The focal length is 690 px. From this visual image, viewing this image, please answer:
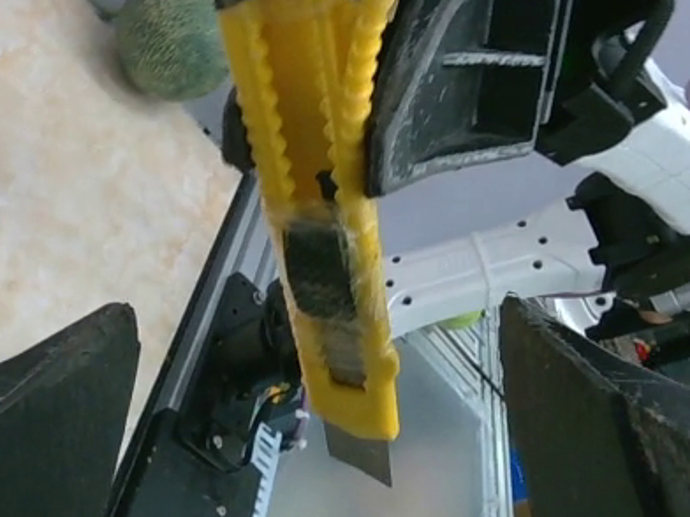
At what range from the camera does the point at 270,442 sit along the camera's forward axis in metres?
0.64

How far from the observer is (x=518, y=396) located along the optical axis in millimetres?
128

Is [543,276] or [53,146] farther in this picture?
[53,146]

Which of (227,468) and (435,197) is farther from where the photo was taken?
(435,197)

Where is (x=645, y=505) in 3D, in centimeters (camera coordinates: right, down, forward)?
(3.4, 2.8, 8.0)

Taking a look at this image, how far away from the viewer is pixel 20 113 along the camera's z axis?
54.9 cm

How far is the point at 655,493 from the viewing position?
0.08 m

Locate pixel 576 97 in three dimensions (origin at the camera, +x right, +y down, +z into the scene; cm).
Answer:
(9.7, -6.7, 28.9)

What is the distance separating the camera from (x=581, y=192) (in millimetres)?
512

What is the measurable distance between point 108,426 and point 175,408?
0.46 metres

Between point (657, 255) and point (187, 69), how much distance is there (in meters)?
0.43

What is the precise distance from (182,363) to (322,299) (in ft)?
1.54

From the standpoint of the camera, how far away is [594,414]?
94 millimetres

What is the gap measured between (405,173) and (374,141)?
1.3 centimetres

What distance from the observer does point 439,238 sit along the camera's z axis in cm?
91.8

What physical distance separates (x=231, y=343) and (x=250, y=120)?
1.637 ft

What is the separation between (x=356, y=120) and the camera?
121 millimetres

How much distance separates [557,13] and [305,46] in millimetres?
91

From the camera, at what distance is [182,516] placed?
522 mm

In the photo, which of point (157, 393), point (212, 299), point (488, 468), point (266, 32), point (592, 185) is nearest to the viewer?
point (266, 32)

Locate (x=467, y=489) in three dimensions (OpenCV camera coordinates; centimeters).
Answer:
(15.9, 30.2, 92.1)

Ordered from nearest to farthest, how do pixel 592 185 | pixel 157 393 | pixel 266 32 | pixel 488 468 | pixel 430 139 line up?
pixel 266 32
pixel 430 139
pixel 592 185
pixel 157 393
pixel 488 468

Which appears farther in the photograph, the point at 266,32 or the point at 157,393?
the point at 157,393
